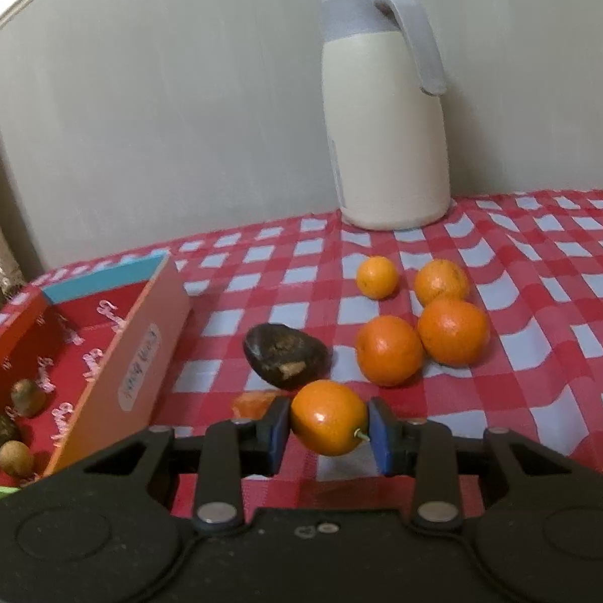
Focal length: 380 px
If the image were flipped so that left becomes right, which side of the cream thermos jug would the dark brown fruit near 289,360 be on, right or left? Right.
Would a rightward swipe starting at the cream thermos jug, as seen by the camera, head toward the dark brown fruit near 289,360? No.
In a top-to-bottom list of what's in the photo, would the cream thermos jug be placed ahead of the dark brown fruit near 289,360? Yes.
